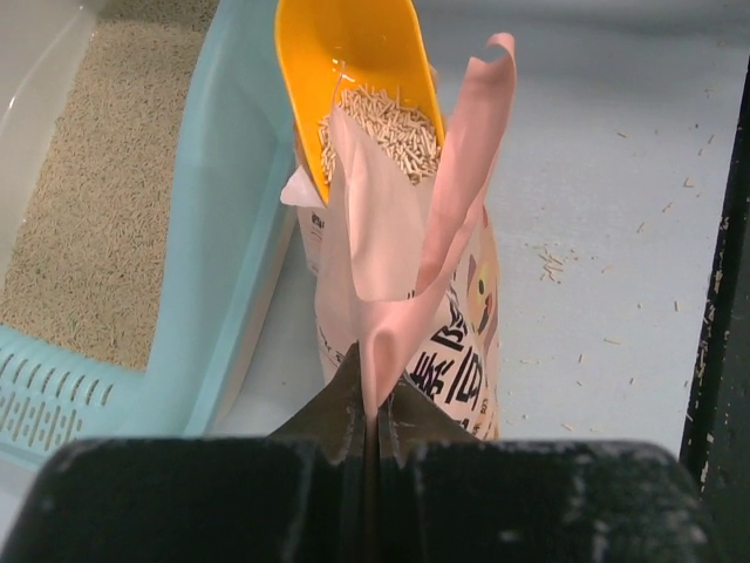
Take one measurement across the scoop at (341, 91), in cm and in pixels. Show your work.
Physical size ≈ 5.2 cm
Edges: (292, 104), (429, 70)
Size in pixels = √((429 − 292)² + (104 − 70)²) = 141 px
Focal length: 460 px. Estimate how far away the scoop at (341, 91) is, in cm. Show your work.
Depth = focal length × physical size / size in pixels = 460 × 5.2 / 141 = 17.0 cm
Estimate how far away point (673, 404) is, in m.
0.34
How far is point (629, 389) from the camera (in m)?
0.35
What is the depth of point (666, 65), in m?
0.37
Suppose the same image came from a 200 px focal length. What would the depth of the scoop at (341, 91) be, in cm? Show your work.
Depth = focal length × physical size / size in pixels = 200 × 5.2 / 141 = 7.4 cm
